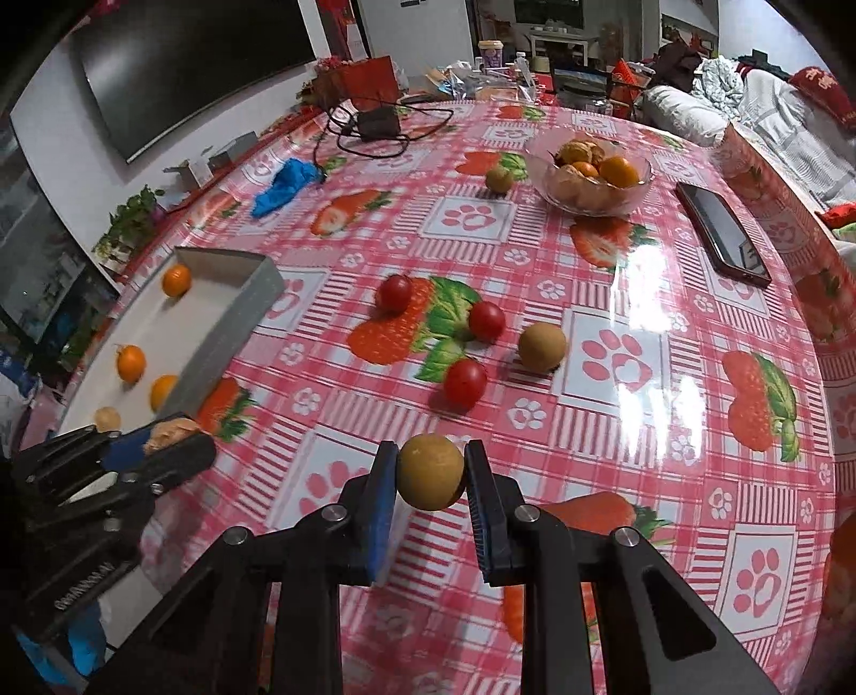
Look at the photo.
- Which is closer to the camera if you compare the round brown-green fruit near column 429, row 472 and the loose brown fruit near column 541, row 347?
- The round brown-green fruit is nearer.
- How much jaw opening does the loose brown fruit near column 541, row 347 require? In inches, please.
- roughly 1.0 inches
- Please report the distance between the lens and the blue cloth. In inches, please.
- Roughly 14.1 inches from the viewpoint.
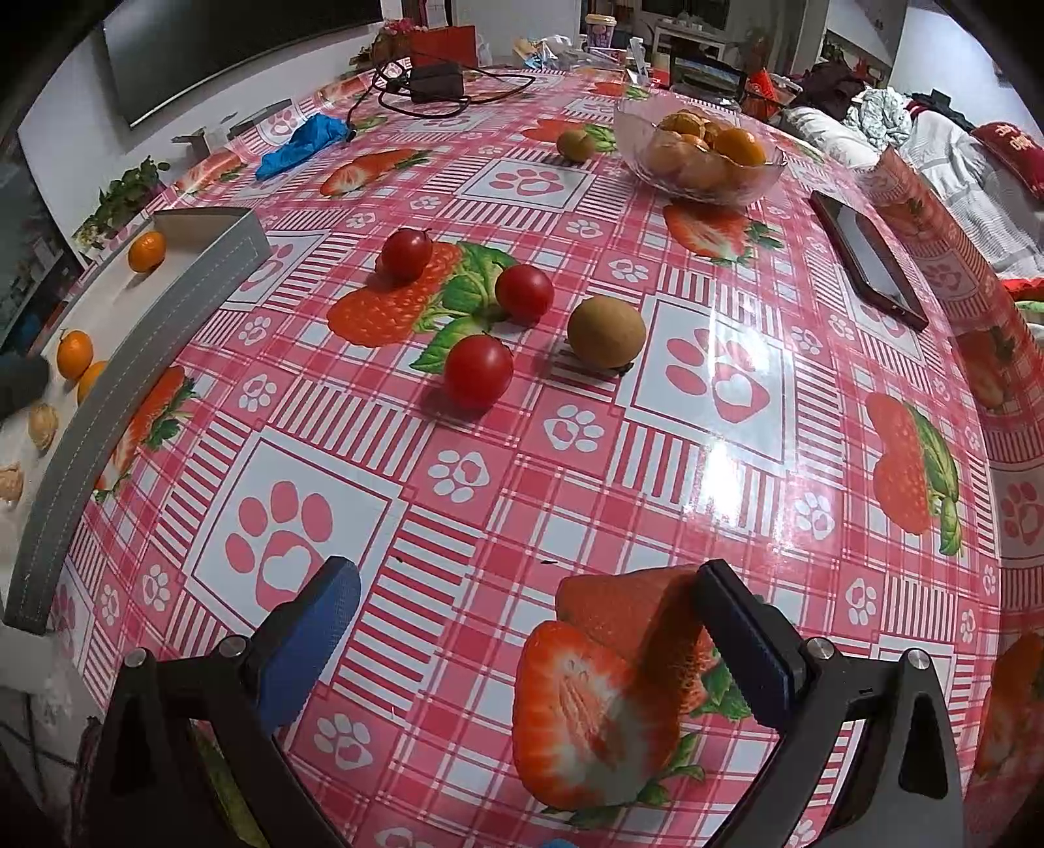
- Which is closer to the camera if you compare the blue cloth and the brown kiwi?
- The brown kiwi is nearer.
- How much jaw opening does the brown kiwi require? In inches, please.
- roughly 1.1 inches
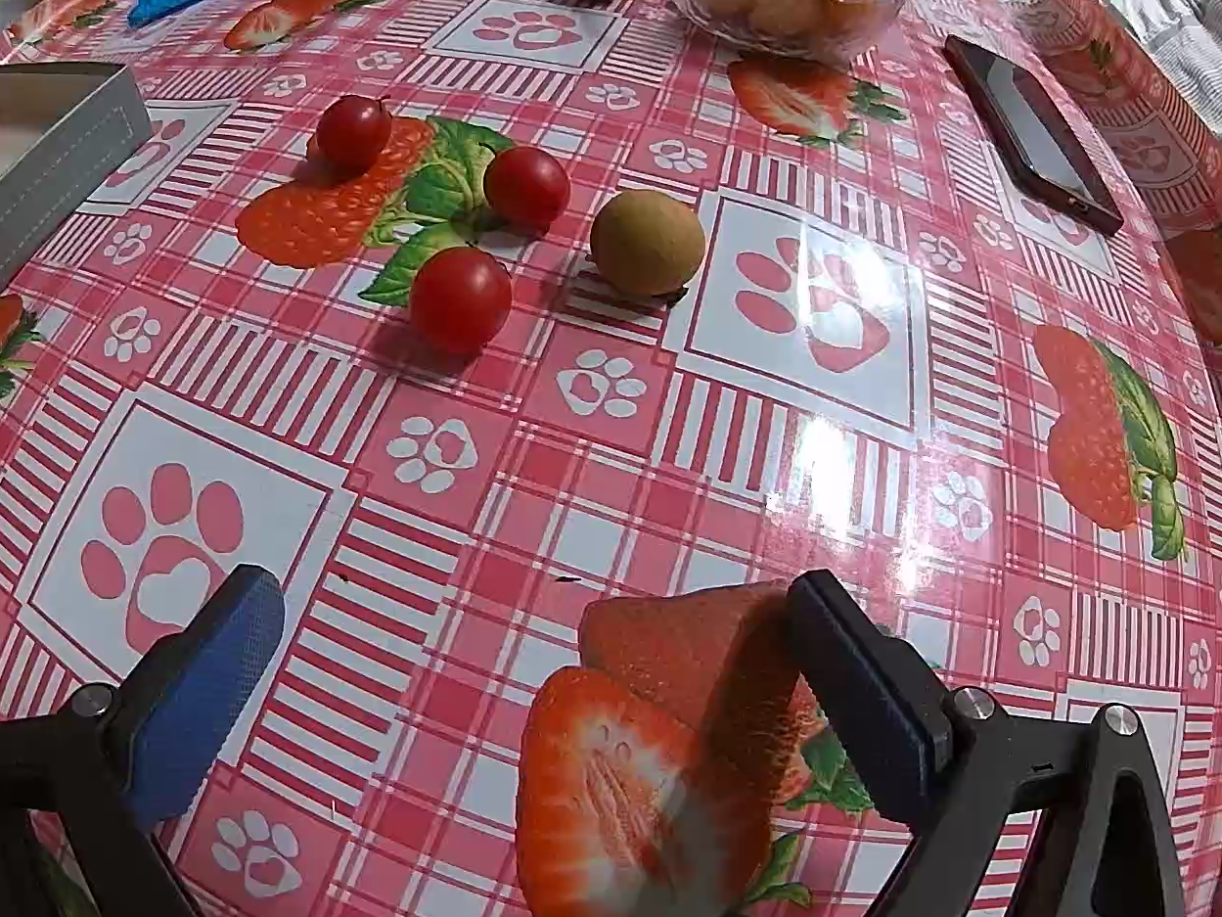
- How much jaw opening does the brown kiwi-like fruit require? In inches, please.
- roughly 1.1 inches
